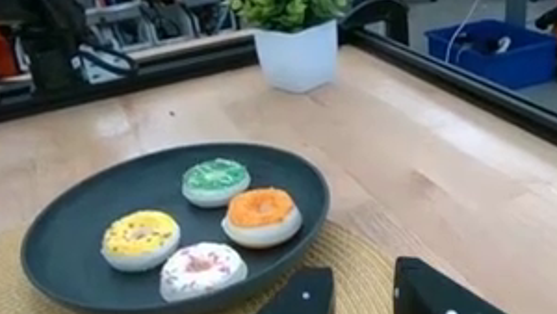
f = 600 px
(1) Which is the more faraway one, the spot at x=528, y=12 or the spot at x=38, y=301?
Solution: spot at x=528, y=12
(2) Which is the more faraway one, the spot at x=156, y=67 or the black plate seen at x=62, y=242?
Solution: spot at x=156, y=67
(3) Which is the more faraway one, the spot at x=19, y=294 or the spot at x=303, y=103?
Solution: spot at x=303, y=103
